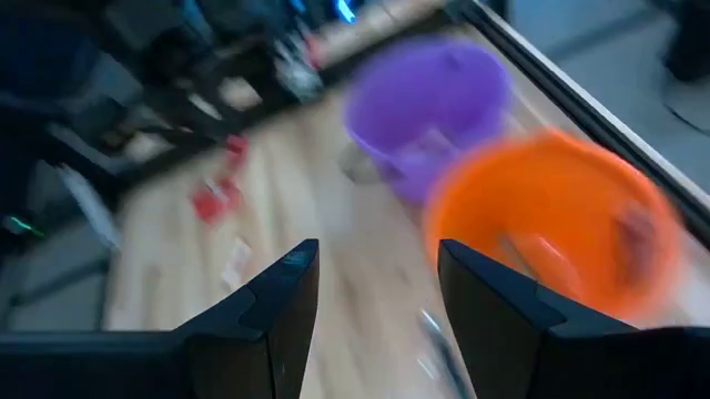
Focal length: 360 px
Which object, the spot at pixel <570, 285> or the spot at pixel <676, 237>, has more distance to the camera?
spot at pixel <570, 285>
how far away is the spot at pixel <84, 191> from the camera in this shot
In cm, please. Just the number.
62.5
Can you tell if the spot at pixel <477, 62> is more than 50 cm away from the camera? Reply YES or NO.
NO
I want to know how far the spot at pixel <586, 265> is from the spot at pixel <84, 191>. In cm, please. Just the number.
75.2
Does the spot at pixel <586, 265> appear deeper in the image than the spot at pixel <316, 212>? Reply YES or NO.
NO
